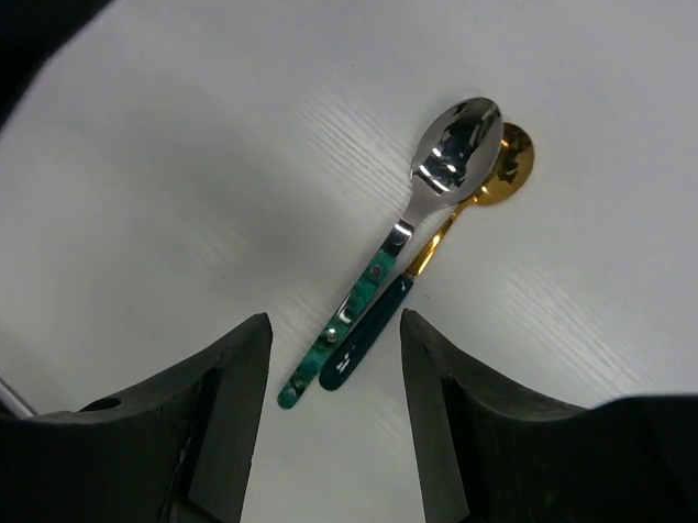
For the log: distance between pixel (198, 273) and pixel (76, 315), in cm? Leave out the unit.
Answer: 8.9
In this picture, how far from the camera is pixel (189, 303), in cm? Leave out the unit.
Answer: 27.4
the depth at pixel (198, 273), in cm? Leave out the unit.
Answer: 27.3
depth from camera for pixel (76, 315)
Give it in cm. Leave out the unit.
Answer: 28.2
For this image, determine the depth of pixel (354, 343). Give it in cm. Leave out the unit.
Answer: 25.6
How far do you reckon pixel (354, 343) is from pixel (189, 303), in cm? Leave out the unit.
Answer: 10.8
